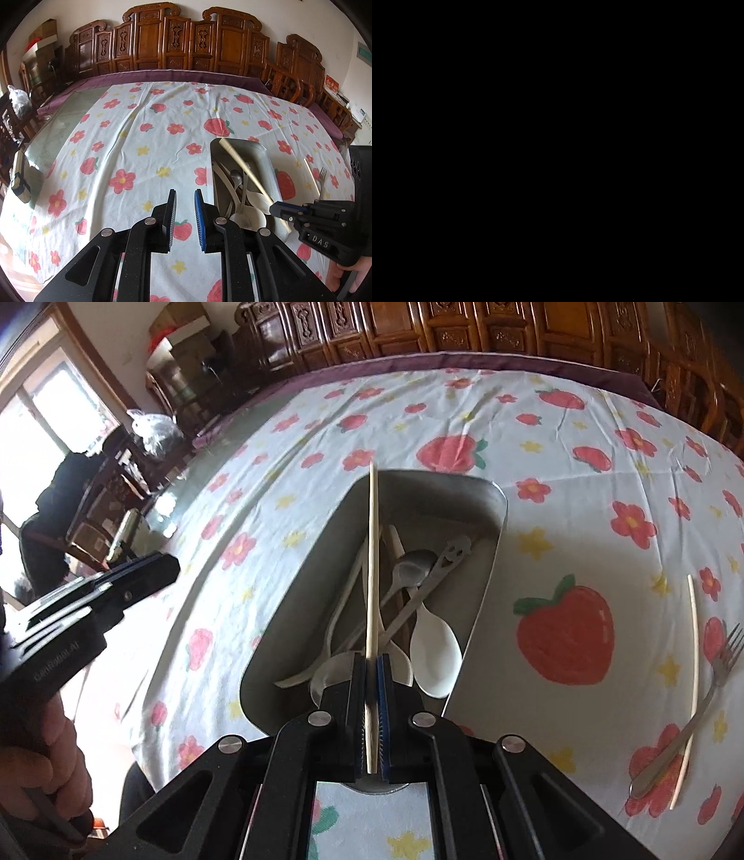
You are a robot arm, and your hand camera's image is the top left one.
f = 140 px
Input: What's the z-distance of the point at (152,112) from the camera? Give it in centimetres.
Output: The point at (152,112) sits about 41.4 centimetres away.
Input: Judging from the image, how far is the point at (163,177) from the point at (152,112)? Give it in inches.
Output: Best guess: 9.2 inches.
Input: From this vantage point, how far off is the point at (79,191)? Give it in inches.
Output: About 9.4 inches from the camera.
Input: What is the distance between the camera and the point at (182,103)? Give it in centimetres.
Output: That's 44.9 centimetres.
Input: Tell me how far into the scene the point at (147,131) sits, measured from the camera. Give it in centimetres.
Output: Somewhere near 35.8 centimetres.
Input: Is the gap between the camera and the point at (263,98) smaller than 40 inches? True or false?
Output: true
